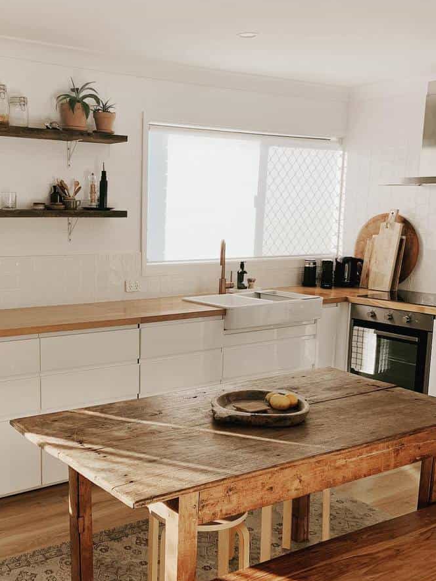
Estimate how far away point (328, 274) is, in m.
5.484
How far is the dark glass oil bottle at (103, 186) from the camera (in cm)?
436.7
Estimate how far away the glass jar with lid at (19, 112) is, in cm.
398.6
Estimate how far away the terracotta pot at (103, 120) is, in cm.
425.8
